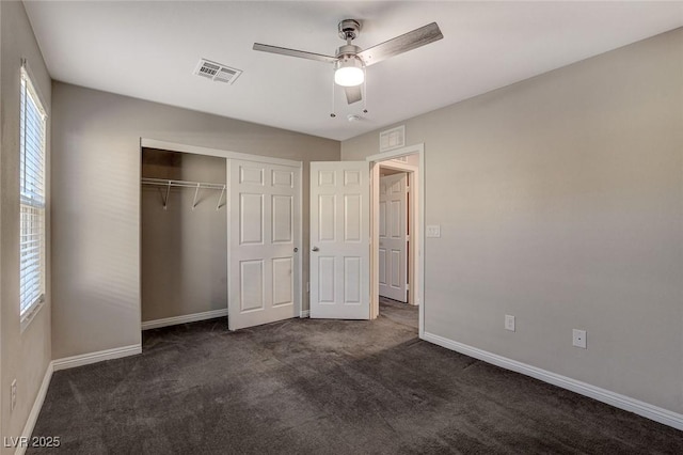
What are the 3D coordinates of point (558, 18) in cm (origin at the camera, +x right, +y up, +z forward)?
(128, 123, 195)

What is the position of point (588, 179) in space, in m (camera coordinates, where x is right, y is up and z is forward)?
(1.78, 0.34, 2.38)

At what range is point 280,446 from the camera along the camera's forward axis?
1828 millimetres

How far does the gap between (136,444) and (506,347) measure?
2.77m

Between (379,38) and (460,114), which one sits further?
(460,114)

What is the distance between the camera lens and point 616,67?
2256mm

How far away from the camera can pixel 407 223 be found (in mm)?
5188

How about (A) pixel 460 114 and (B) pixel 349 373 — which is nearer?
(B) pixel 349 373

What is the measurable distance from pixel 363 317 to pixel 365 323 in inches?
4.7

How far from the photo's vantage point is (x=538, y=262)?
2641 mm

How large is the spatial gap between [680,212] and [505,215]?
1070 mm

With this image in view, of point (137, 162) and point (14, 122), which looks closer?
point (14, 122)

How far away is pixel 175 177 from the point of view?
4.07 meters

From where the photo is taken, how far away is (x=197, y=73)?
2.64 meters

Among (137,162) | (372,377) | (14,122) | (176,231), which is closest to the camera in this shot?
(14,122)

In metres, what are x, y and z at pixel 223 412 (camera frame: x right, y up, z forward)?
(-0.77, -1.21, 2.15)

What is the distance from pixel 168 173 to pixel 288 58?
2.45 metres

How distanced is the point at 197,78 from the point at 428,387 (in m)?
3.07

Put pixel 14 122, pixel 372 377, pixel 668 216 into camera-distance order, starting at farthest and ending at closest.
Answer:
pixel 372 377, pixel 668 216, pixel 14 122

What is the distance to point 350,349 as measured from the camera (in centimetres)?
323

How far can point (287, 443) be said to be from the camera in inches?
73.0

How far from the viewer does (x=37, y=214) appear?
7.80ft

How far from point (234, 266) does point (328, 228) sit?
1261 mm
